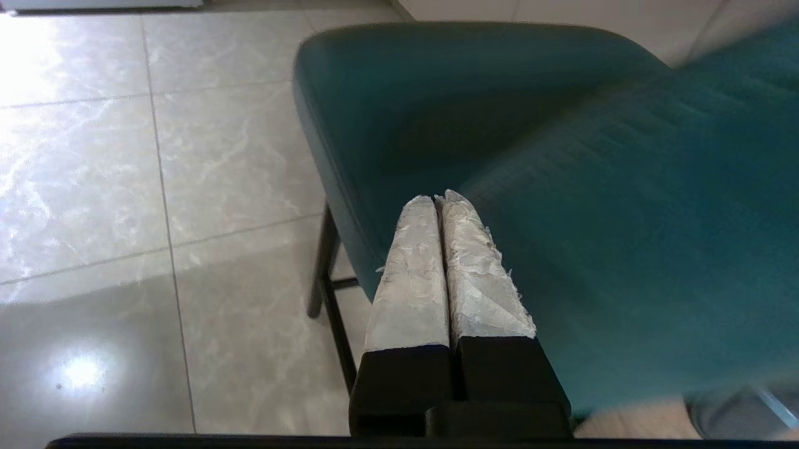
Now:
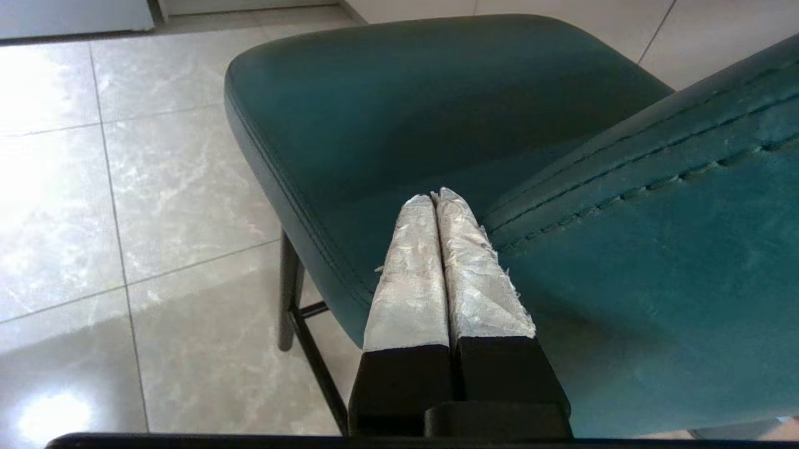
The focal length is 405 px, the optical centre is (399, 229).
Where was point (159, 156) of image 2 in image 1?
[203, 129]
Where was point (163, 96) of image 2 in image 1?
[208, 72]
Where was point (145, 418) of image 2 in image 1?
[185, 368]
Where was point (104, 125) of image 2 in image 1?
[153, 96]
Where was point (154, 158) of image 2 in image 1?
[199, 131]
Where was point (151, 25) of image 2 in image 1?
[199, 2]
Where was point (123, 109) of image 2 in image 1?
[171, 82]
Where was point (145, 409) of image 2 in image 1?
[186, 360]
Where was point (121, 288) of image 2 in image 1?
[166, 249]
